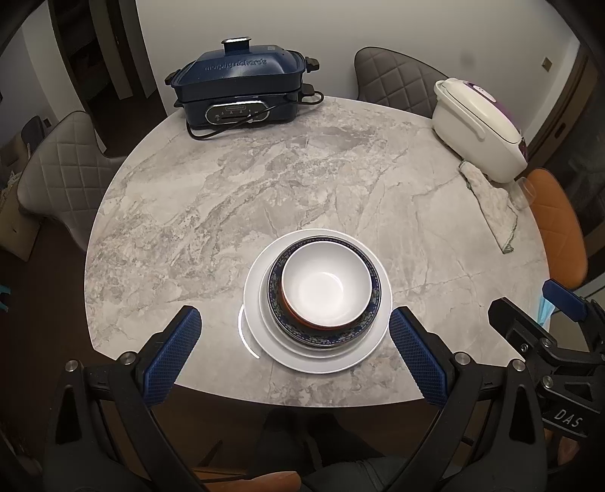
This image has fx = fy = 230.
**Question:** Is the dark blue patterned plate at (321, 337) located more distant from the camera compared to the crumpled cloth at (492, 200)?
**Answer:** no

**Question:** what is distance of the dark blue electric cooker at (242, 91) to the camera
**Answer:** The dark blue electric cooker at (242, 91) sits about 43.9 cm away.

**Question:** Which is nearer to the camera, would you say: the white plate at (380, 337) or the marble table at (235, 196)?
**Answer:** The white plate, I think.

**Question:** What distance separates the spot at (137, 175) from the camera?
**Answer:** Depth: 46.3 cm.

